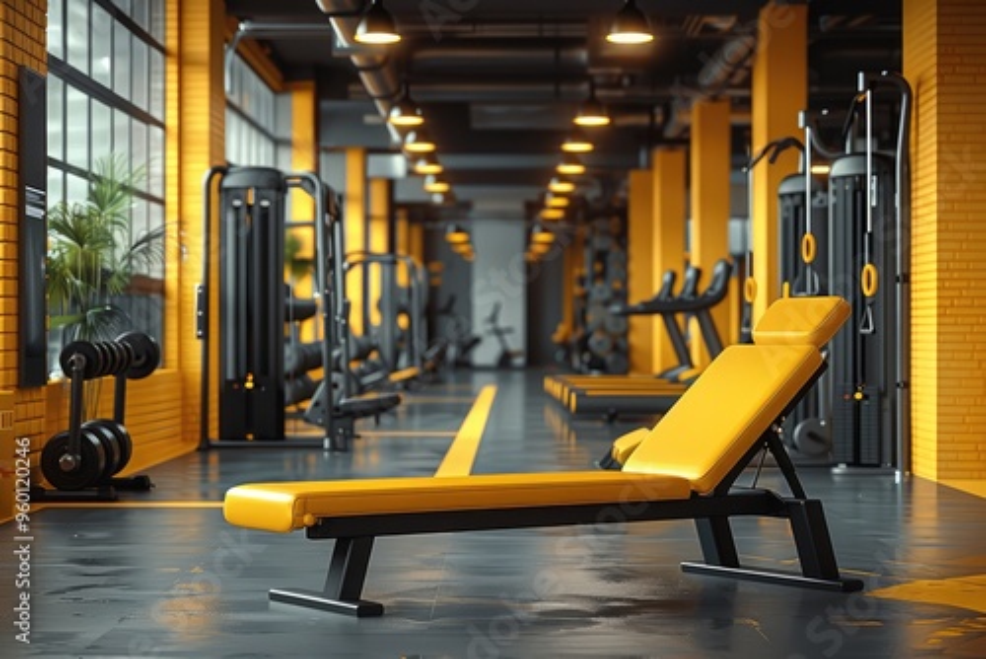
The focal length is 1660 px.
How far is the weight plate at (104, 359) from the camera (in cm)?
953.1
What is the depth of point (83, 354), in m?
9.312
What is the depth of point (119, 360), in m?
9.777
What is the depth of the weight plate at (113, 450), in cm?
961.7
